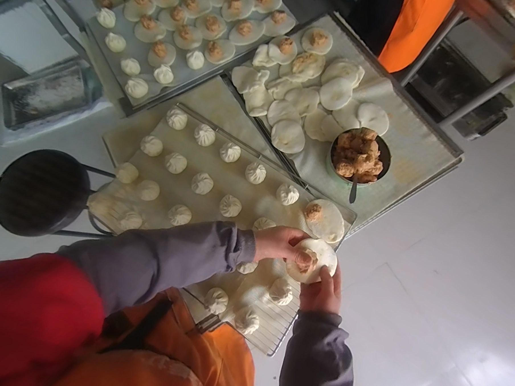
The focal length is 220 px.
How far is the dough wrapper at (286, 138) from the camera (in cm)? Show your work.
Edge pixels: (288, 119), (288, 153)
Actual size: about 9.5 cm
Apparent size = 153 - 119 = 34 px
Depth = focal length * actual size / apparent size = 220 * 9.5 / 34 = 61.5 cm
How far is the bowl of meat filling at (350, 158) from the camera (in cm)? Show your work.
Edge pixels: (329, 156), (391, 156)
Actual size: about 15.1 cm
Apparent size = 391 - 329 = 62 px
Depth = focal length * actual size / apparent size = 220 * 15.1 / 62 = 53.6 cm
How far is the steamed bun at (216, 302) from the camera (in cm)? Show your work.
Edge pixels: (216, 287), (216, 314)
Actual size: about 6.3 cm
Apparent size = 314 - 287 = 27 px
Depth = focal length * actual size / apparent size = 220 * 6.3 / 27 = 51.3 cm
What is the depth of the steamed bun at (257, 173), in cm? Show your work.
Edge pixels: (256, 161), (256, 184)
Actual size: about 6.1 cm
Apparent size = 184 - 161 = 23 px
Depth = focal length * actual size / apparent size = 220 * 6.1 / 23 = 58.3 cm
